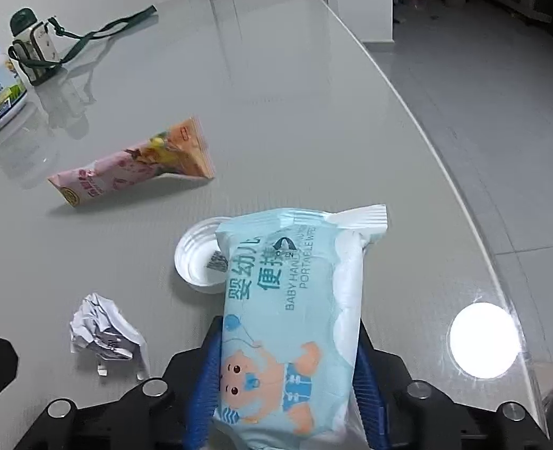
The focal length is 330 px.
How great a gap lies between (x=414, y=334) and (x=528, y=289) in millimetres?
1049

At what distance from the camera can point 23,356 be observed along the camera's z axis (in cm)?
14.8

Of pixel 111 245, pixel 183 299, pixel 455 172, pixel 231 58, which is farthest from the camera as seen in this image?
pixel 455 172

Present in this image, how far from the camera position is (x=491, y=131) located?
1.318m

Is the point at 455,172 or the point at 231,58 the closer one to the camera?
the point at 231,58

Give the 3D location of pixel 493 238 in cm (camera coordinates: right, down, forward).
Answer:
(76.3, 3.4, 96.6)

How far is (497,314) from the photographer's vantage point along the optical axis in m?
0.124

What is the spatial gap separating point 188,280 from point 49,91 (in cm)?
59.1

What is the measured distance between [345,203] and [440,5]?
422.7 cm

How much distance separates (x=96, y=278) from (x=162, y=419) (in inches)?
5.46

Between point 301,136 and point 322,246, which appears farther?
point 301,136

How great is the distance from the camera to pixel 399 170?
0.191 metres

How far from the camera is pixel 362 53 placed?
0.309m

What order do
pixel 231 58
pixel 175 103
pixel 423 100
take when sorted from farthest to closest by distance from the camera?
pixel 423 100 → pixel 231 58 → pixel 175 103

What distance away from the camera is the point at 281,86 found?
27.8cm

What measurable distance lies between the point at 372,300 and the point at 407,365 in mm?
34

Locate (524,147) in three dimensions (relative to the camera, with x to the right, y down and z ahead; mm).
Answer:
(1200, -410, 1228)

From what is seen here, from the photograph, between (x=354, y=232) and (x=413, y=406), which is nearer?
(x=413, y=406)

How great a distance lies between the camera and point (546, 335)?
2.347 ft

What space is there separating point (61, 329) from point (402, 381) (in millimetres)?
182

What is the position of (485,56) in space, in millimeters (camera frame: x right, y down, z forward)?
(1587, -1349, 1892)

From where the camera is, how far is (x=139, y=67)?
404 mm

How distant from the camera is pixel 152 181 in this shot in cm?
22.1
